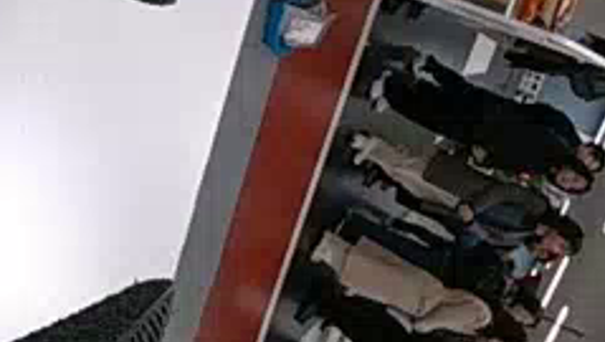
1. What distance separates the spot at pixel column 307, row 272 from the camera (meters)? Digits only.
4.129
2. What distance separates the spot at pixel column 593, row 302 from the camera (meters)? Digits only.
6.703
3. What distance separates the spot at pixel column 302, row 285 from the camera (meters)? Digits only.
4.188
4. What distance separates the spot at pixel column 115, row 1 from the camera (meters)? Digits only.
0.390
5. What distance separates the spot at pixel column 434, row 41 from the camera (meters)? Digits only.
4.615
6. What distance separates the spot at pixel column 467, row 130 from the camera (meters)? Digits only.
3.428
